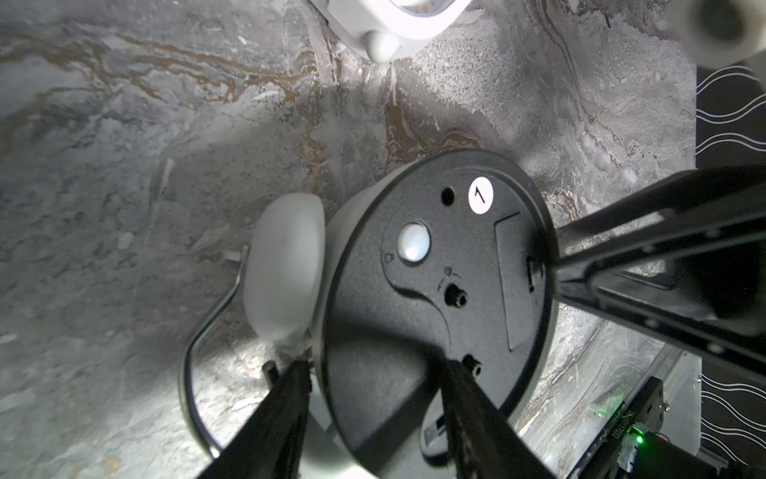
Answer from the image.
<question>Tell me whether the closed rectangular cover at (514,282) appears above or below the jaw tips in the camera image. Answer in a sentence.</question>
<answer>In the camera image, the closed rectangular cover at (514,282) is above the jaw tips.</answer>
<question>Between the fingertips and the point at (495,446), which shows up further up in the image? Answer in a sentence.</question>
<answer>In the image, the fingertips appear further up.</answer>
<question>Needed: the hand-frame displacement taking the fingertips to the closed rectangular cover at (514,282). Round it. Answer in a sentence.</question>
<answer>Your fingertips get to the closed rectangular cover at (514,282) if you move the hand 2 inches to the right, 1 inch up and 1 inch forward.</answer>
